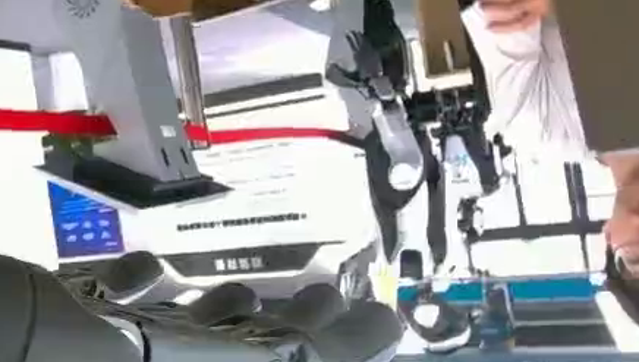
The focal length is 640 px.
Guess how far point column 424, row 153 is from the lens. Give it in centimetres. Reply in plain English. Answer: Estimated at 208 cm.
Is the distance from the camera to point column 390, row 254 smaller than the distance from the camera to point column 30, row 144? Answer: Yes
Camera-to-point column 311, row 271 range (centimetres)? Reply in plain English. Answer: Estimated at 807 cm.
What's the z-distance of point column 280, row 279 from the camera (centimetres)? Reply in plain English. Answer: I'd estimate 817 cm.
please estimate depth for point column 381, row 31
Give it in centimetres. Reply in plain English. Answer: I'd say 221 cm.
